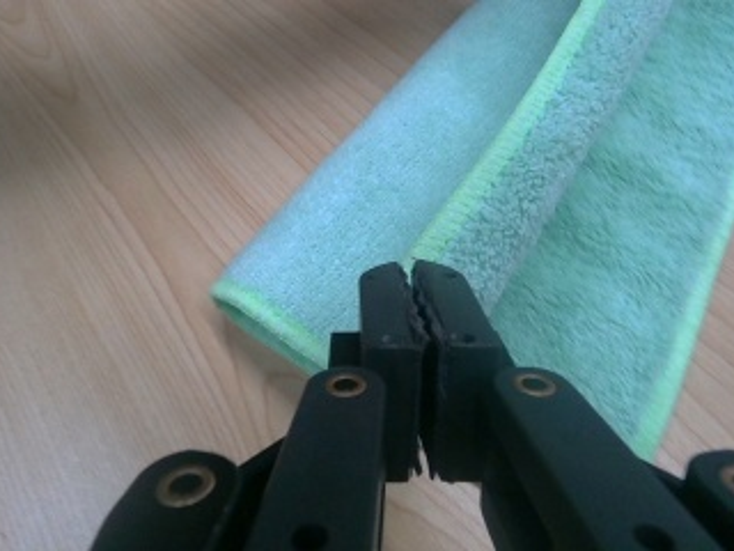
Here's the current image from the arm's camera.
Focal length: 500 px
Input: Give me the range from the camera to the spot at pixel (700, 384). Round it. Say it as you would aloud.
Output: Fifteen centimetres
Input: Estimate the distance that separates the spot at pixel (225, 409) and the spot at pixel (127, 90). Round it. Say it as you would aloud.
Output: Sixteen centimetres
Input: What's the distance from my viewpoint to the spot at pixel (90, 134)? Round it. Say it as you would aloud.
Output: Twenty-two centimetres
